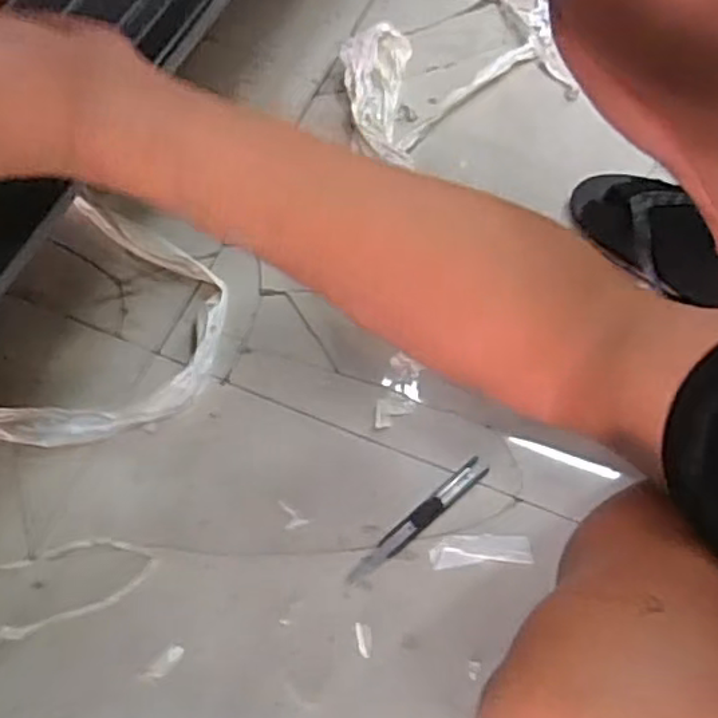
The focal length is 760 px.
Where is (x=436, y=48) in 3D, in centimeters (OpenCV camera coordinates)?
(9.4, -37.8, 92.6)

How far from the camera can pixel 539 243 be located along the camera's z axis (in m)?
0.34

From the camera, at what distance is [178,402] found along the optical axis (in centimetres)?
71.1

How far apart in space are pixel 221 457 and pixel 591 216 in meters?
0.44

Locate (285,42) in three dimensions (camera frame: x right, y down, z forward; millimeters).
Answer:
(-89, -388, 929)

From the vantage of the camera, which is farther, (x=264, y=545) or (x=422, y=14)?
(x=422, y=14)

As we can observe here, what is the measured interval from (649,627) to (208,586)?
456 mm

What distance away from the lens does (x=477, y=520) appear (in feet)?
2.19

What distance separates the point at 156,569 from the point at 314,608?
138mm

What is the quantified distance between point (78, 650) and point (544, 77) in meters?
0.78

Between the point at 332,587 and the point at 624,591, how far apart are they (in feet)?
1.34

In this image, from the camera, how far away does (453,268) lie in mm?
326

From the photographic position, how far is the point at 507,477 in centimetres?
68.1

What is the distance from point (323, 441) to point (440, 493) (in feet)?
0.38

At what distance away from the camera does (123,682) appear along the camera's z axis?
60.3cm

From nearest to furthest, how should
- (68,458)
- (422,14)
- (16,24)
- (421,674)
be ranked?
1. (16,24)
2. (421,674)
3. (68,458)
4. (422,14)

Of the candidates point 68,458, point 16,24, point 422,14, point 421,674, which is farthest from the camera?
point 422,14

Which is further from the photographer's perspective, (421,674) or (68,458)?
(68,458)

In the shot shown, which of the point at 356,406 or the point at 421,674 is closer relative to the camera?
the point at 421,674

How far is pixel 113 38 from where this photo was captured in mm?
284

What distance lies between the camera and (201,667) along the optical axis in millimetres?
608

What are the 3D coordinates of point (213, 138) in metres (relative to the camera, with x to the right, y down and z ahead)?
(-0.055, -0.083, 0.286)

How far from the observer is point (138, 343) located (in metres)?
0.74
